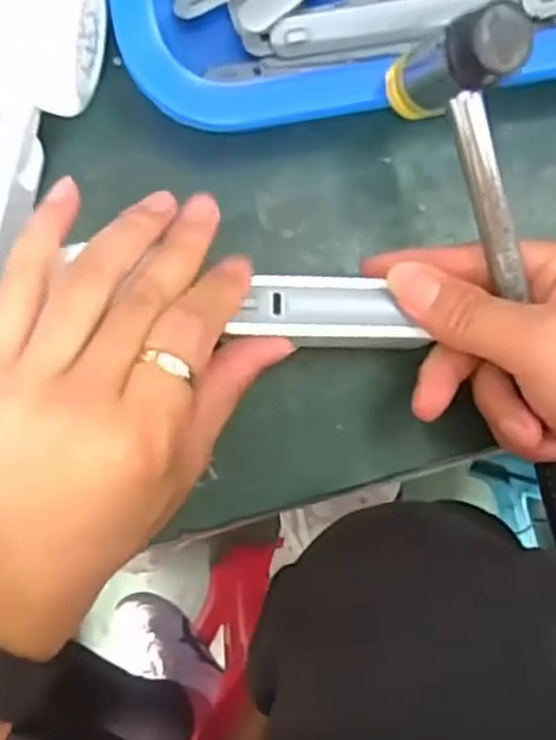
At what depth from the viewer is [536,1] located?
33.7 centimetres

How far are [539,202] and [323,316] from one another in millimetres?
125

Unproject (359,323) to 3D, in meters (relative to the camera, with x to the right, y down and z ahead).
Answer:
(0.032, -0.017, 0.303)

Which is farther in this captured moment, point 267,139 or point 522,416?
point 267,139

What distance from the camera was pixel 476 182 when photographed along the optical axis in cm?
28.3

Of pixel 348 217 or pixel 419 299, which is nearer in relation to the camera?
pixel 419 299

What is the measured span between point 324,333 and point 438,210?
88mm

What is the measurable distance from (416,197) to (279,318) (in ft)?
0.321

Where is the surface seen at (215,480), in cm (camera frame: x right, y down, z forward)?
(-2.8, 5.1, 33.6)

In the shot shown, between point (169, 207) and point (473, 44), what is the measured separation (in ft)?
0.378

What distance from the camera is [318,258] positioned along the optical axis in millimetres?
354

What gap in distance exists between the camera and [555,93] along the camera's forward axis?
1.179 ft

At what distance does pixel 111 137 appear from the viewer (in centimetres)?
35.2

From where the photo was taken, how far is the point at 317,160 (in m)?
0.357

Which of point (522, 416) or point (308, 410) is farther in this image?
point (308, 410)

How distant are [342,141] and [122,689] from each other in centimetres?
54.6

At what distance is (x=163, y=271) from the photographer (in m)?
0.272

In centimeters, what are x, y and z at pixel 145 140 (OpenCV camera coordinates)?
(-6.0, -10.1, 35.4)

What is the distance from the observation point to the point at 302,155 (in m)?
0.357

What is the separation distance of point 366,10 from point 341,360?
144 millimetres

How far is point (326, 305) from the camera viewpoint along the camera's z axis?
302mm
